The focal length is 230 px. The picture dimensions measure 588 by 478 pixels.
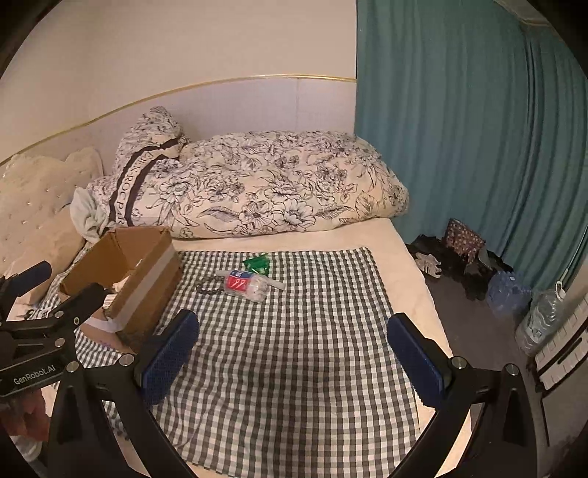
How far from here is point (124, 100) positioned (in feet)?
3.39

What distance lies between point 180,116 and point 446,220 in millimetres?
2104

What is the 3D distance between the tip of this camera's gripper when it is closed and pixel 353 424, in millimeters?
287

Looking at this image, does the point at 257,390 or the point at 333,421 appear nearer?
the point at 333,421

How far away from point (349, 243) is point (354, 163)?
0.32 m

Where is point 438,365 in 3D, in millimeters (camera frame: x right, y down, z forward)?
(52, 43, 61)

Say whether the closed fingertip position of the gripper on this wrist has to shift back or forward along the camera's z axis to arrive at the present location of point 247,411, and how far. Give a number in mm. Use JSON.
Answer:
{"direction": "forward", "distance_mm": 161}

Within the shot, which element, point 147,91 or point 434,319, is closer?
point 434,319

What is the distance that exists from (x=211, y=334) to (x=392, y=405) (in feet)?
1.21

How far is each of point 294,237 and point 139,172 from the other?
60.4cm

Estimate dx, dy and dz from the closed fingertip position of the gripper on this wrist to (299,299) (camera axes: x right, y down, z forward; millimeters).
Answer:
(12, 80, 370)

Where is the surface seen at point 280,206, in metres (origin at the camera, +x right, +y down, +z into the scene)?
(-0.040, -0.126, 0.686)

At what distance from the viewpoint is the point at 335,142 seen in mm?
839

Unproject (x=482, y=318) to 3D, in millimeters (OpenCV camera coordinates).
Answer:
(1289, 488, 1088)

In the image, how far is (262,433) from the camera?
256 millimetres

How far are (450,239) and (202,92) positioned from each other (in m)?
2.09

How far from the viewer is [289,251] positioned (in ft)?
2.06

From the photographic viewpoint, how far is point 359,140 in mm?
938

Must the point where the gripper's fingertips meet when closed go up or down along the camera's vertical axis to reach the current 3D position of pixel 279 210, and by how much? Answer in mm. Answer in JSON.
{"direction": "up", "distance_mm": 148}

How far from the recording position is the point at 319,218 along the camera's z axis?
0.71 meters

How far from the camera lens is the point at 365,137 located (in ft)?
4.02

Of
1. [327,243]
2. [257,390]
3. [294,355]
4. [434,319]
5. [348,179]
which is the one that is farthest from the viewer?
[348,179]

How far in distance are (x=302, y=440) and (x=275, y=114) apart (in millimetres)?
1389

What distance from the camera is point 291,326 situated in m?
0.44

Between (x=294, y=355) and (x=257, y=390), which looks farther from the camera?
(x=294, y=355)

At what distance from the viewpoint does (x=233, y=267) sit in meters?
0.59

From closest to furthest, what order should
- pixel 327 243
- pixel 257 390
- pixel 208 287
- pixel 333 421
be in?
pixel 333 421
pixel 257 390
pixel 208 287
pixel 327 243
